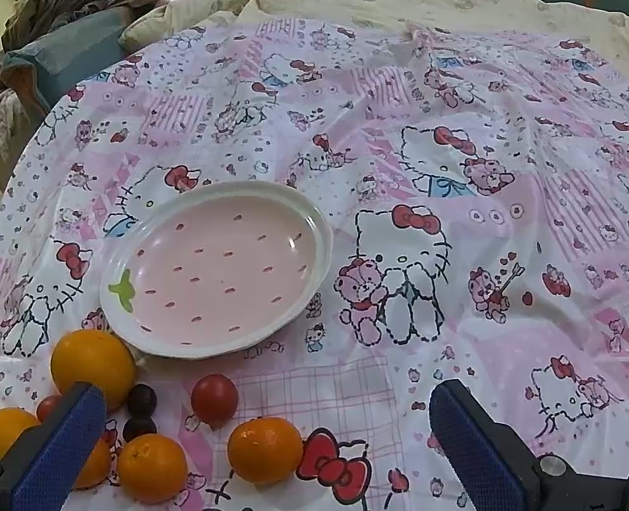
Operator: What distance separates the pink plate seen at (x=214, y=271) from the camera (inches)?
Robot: 13.1
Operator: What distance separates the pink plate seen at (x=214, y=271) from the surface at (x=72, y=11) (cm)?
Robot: 84.2
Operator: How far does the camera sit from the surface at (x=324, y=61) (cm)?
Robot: 64.0
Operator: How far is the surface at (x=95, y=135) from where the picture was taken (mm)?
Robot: 491
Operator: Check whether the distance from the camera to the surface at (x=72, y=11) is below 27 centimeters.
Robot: no
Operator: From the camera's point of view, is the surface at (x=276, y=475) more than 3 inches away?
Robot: yes
